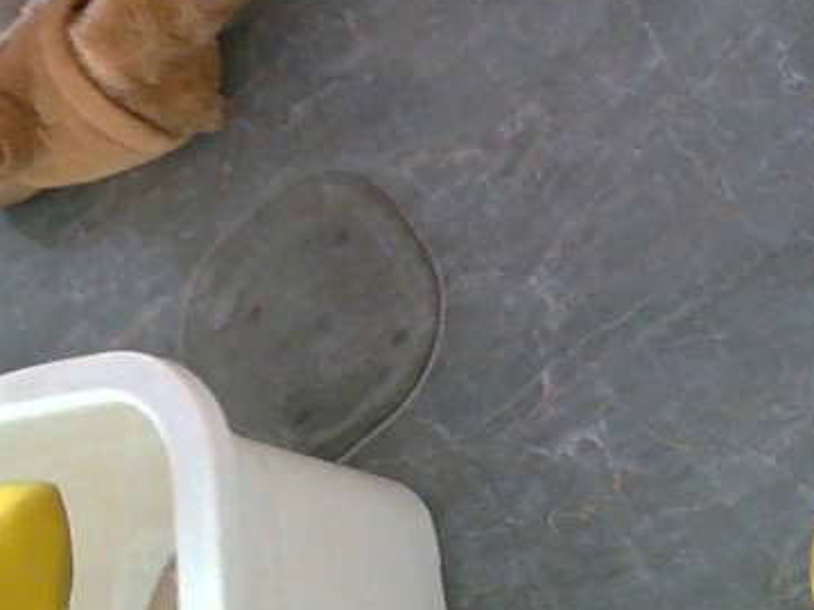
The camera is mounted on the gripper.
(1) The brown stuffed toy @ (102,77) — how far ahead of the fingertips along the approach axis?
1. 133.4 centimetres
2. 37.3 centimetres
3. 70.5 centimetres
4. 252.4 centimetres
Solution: 2
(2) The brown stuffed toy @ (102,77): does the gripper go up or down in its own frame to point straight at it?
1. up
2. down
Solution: 2
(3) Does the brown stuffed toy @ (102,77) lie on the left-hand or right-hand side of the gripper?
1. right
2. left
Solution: 2
